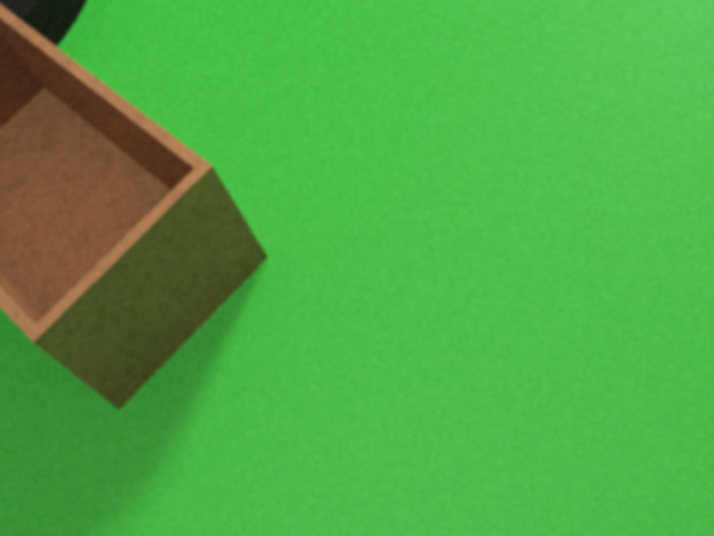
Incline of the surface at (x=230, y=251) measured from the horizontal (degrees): 90
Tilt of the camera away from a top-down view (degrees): 30
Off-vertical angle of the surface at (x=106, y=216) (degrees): 90
